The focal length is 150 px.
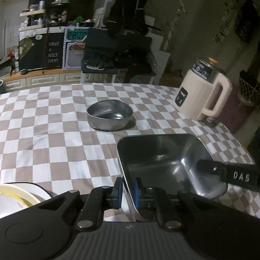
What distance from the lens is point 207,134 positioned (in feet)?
1.532

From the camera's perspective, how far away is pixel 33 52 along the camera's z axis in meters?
1.382

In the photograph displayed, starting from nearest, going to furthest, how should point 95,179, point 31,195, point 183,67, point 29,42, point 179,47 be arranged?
point 31,195 < point 95,179 < point 29,42 < point 179,47 < point 183,67

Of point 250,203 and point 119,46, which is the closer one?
point 250,203

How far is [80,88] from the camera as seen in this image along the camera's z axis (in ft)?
1.569

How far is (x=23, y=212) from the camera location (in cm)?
5.4

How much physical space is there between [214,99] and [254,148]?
1.579 meters

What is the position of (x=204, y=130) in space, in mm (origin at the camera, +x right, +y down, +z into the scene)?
(261, -5, 481)

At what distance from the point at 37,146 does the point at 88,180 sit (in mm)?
142

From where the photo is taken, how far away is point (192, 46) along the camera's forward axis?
91.08 inches

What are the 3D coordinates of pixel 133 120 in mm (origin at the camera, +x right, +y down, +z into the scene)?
(9, -26, 415)

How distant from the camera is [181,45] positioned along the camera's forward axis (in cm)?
224.9

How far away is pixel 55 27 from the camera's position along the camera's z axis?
130.1 centimetres

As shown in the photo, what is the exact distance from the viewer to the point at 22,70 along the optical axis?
56.92 inches

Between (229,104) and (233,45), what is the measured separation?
1007mm

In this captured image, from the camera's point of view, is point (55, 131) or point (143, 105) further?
point (143, 105)

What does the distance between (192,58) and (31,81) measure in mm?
2659
